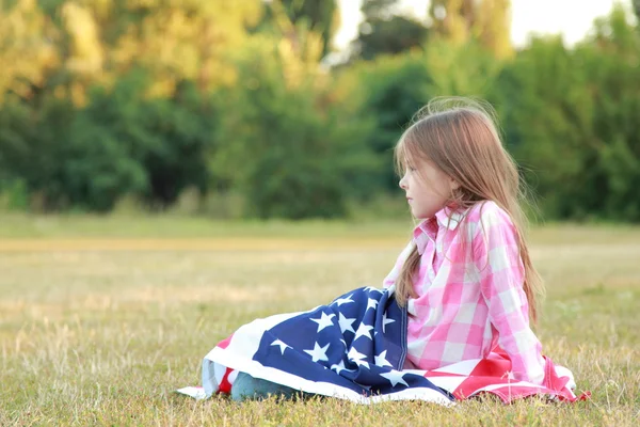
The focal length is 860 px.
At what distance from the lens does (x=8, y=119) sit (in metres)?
26.6

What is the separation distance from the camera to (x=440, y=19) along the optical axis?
4141cm

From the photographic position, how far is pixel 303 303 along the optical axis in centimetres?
735

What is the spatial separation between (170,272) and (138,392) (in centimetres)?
722

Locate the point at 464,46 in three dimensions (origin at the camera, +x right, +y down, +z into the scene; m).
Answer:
(4.99, -5.76, 29.56)

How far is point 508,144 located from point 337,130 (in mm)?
5569

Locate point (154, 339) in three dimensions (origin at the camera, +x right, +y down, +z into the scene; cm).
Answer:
(-107, 81, 552)

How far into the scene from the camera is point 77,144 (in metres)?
26.8

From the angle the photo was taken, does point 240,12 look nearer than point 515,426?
No

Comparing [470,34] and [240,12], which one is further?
[470,34]

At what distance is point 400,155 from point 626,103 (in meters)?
23.4

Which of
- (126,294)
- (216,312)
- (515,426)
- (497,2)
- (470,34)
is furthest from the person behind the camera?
(497,2)

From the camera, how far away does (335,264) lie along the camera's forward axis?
40.4 ft

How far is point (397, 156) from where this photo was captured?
3891 millimetres

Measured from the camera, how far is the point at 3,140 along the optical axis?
26625 millimetres

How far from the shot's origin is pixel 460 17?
39.0 metres

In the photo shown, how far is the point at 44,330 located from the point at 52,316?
32.1 inches

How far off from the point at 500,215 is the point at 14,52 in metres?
25.4

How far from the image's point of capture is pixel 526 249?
3541 mm

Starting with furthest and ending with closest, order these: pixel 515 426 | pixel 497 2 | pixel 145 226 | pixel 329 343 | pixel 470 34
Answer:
pixel 497 2
pixel 470 34
pixel 145 226
pixel 329 343
pixel 515 426

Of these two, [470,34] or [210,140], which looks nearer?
[210,140]

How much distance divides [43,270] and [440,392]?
30.2 feet

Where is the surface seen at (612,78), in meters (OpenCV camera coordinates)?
(8.93, -4.11, 26.11)
